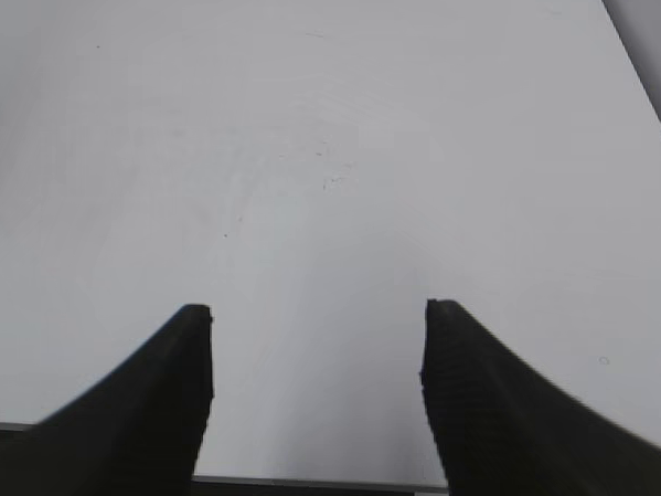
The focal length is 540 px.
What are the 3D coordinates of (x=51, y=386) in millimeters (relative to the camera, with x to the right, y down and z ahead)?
(-179, 88, 351)

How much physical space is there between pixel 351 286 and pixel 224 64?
28.5cm

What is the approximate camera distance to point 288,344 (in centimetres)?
37.1

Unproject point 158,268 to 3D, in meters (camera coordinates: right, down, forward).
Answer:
(-0.128, 0.015, 0.403)

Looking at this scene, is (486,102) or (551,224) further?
(486,102)

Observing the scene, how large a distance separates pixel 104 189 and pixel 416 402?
0.297 m

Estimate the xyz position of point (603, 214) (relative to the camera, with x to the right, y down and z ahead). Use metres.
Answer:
(0.221, -0.027, 0.443)

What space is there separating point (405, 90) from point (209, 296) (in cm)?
28.3

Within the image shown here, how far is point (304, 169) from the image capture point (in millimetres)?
463

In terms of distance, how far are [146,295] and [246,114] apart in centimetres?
20.1

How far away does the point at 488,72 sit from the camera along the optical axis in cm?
54.5

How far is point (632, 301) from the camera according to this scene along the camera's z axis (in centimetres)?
39.8

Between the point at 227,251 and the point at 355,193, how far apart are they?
116 millimetres

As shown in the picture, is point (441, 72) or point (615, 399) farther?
point (441, 72)

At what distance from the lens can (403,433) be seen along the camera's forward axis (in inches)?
13.39

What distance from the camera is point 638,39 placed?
58.9cm

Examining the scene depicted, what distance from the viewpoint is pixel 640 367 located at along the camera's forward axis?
369 mm

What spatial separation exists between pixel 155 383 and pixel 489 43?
0.576 meters

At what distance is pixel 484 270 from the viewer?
1.344 feet

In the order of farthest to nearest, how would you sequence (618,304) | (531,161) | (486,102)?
(486,102)
(531,161)
(618,304)

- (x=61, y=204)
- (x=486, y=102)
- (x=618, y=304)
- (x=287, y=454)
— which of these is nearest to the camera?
(x=287, y=454)

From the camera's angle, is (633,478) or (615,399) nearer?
(633,478)

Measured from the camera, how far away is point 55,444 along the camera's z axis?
7.0 centimetres
